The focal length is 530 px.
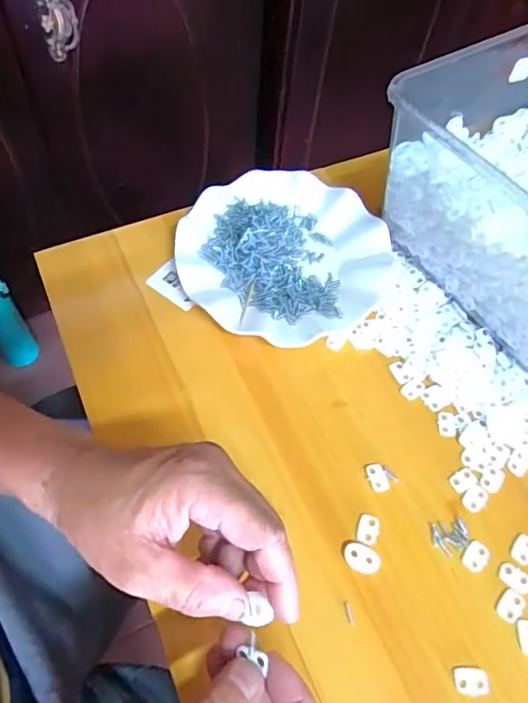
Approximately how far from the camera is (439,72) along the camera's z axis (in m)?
0.414

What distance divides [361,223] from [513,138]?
0.534ft

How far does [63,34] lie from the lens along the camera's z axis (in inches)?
24.07

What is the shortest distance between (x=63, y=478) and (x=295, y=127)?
2.551 feet

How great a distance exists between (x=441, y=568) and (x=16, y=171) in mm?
738

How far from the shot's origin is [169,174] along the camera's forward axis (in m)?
0.897

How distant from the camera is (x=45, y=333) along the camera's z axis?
1.046m

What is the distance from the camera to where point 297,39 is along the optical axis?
0.755m

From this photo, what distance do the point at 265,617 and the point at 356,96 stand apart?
98.0 cm

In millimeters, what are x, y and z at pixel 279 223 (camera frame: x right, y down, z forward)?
(13, -118, 487)

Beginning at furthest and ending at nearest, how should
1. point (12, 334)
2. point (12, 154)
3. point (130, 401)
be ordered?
point (12, 334) → point (12, 154) → point (130, 401)

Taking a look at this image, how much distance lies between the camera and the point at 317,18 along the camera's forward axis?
73.3 centimetres

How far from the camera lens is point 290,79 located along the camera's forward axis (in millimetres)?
801

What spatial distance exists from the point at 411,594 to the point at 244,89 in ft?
2.472

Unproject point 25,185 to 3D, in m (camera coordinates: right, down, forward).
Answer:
(-0.360, -0.250, 0.769)

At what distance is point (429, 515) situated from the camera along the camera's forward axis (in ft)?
1.230

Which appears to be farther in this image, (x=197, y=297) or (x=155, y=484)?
(x=197, y=297)

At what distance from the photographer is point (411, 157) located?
1.405 feet

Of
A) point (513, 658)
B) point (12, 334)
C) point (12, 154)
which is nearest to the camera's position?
point (513, 658)

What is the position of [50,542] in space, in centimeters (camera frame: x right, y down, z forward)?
(-18.4, 16.4, 44.6)

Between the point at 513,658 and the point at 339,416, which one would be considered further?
the point at 339,416

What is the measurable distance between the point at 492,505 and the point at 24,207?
757mm

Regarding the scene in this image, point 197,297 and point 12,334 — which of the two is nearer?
point 197,297
